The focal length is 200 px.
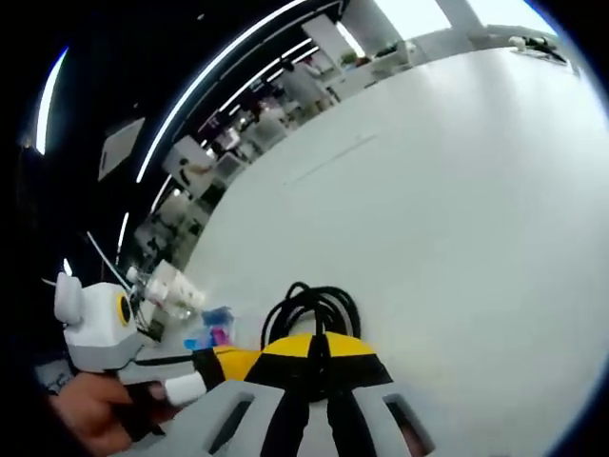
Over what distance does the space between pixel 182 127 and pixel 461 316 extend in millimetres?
4732

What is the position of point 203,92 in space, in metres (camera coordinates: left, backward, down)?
(2.177, -2.775, -2.851)

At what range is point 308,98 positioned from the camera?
84.01 inches

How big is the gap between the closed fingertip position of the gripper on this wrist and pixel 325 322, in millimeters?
23

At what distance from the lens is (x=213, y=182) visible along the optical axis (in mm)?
2775

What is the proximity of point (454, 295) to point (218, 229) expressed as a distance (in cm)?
64.8

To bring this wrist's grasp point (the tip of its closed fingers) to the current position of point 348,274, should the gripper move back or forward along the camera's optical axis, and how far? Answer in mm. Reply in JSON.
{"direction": "forward", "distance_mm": 62}

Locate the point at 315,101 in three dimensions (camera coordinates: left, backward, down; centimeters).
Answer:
(-2.7, -216.6, -173.9)

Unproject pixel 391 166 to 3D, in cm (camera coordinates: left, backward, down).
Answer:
(-10.7, -25.0, -9.7)

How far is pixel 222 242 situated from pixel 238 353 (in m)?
0.418

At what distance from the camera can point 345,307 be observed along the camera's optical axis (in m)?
0.158

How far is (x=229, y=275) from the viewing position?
0.352 meters

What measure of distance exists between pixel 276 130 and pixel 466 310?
2739mm

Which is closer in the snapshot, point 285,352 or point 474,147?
point 285,352

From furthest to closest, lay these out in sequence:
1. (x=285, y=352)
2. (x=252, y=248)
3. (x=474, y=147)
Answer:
(x=252, y=248)
(x=474, y=147)
(x=285, y=352)

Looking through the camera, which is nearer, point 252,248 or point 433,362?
point 433,362

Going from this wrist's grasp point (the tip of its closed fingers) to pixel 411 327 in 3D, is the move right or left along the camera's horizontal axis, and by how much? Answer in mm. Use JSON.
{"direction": "right", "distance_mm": 59}

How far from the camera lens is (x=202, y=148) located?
3192 millimetres

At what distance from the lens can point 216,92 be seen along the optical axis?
9.746 ft

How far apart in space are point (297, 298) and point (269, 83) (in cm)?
331.9

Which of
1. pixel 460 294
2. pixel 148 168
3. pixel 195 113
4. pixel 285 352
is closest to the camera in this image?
pixel 285 352

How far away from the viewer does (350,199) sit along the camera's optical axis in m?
0.261

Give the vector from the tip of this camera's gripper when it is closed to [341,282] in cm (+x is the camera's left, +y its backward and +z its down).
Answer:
(-1.5, -6.1, -1.2)

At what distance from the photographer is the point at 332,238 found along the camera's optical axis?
237 mm

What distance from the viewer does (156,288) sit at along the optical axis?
32.7 centimetres

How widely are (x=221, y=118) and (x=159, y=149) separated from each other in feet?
6.080

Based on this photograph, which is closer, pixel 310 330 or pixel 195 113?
pixel 310 330
